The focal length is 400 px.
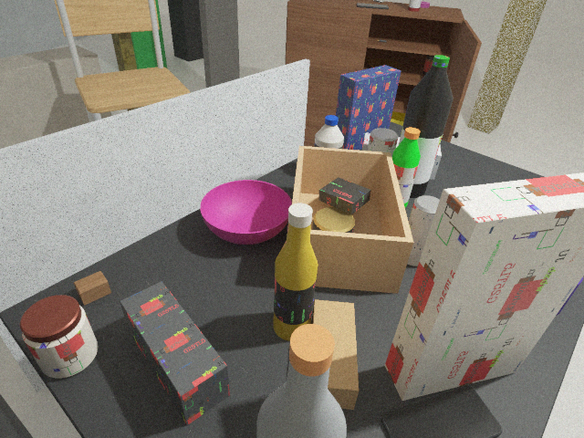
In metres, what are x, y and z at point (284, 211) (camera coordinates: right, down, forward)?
(-0.016, -0.016, 0.834)

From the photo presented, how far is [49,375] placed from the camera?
0.550 metres

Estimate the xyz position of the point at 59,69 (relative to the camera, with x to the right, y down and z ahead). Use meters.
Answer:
(-1.177, -0.756, 2.037)

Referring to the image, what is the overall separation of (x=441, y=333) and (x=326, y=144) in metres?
0.560

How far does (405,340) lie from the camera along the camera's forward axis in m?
0.524

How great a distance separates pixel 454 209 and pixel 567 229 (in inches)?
4.83

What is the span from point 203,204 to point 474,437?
1.926 ft

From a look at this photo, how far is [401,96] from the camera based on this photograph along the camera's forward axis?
2301 millimetres

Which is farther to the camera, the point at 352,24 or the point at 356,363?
the point at 352,24

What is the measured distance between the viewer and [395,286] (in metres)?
0.702

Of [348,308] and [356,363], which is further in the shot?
[348,308]

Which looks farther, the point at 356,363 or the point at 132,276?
the point at 132,276

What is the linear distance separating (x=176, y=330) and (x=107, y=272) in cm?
25.5

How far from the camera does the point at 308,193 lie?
94.4 cm

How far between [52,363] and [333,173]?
2.063 ft

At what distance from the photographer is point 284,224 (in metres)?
0.764

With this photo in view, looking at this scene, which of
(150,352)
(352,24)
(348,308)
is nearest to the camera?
(150,352)

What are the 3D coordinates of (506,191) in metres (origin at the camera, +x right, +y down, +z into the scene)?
(0.218, -0.028, 0.408)

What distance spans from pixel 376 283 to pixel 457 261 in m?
0.312

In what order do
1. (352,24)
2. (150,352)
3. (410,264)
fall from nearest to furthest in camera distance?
(150,352) → (410,264) → (352,24)

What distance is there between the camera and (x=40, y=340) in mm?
505

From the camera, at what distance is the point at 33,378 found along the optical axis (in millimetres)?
1123

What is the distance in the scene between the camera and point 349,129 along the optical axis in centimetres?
106.2
